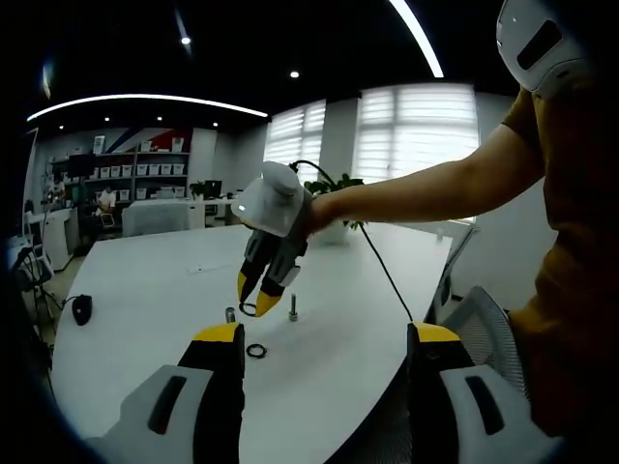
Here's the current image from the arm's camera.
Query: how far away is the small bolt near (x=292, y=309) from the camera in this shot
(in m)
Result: Approx. 0.40 m
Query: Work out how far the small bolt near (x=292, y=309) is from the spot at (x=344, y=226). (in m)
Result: Approx. 0.75 m
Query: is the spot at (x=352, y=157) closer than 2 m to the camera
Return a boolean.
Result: False
